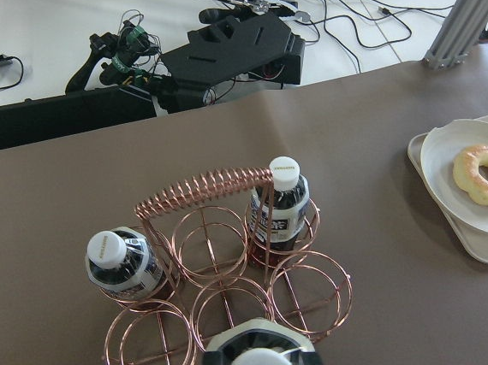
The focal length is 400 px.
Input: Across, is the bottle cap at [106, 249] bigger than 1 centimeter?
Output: Yes.
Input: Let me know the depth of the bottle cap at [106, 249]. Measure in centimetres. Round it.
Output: The camera is 34 centimeters from the bottle cap at [106, 249].
